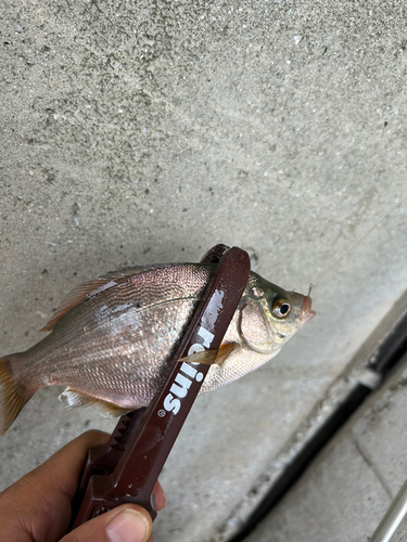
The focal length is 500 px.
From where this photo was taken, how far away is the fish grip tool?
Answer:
Approximately 26.8 cm
